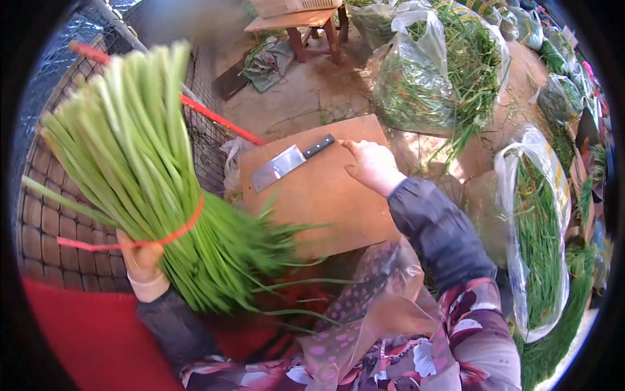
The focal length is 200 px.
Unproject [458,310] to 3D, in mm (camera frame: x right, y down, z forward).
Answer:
(182, 147, 171)

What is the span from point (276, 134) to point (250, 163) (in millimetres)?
389

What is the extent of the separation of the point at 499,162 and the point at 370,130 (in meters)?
0.401

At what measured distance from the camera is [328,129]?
56.2cm

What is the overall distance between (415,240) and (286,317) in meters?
0.692

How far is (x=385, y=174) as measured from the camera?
296 mm

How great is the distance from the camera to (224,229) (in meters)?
0.226

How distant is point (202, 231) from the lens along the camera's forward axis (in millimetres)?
178

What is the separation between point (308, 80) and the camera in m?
1.000

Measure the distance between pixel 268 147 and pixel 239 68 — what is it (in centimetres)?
101.3

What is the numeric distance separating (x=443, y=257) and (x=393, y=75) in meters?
0.599

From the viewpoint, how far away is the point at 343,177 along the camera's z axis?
0.535 m

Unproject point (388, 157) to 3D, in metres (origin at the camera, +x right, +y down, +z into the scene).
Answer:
(0.131, -0.065, 0.335)

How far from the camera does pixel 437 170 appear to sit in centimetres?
72.5

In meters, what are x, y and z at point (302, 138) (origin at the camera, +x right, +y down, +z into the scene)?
(-0.037, -0.168, 0.580)

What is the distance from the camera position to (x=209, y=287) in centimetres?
20.4

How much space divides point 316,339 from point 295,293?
476 mm

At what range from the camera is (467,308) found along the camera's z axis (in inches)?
6.26
